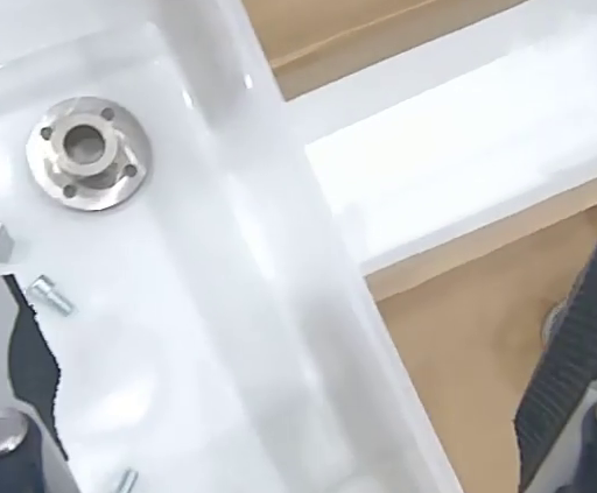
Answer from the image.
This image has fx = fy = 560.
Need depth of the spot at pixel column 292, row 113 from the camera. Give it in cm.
30.9cm
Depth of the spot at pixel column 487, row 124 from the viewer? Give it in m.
0.331m
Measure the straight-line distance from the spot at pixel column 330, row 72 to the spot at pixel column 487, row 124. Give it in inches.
4.4in
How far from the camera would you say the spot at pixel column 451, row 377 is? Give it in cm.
31.1cm
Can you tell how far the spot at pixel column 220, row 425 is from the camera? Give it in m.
0.292m
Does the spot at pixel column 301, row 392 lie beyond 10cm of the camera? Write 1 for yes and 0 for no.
1
